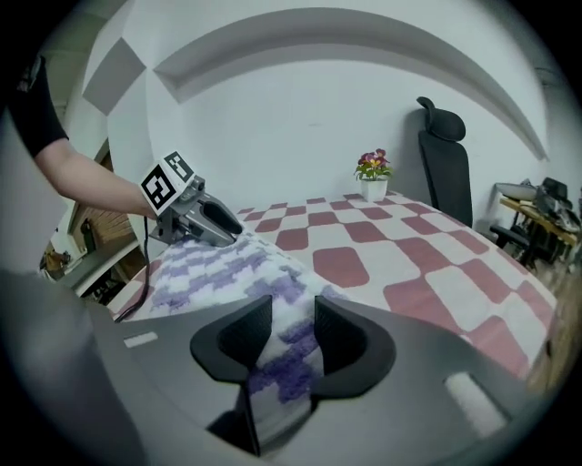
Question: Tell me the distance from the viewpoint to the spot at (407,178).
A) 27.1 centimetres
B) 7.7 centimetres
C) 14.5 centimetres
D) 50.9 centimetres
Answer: D

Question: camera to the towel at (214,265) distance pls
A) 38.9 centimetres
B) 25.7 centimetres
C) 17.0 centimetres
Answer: C

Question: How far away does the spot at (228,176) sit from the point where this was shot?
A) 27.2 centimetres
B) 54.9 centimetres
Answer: B

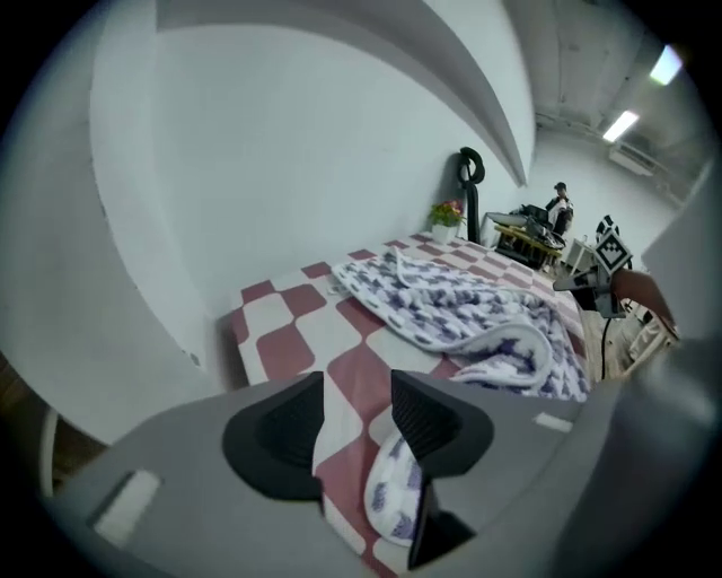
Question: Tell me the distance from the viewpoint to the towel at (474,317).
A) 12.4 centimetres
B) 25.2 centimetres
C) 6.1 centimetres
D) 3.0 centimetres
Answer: B

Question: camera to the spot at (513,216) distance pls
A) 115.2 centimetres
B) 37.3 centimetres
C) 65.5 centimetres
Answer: A

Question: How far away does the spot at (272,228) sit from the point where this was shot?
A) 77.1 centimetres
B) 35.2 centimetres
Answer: B

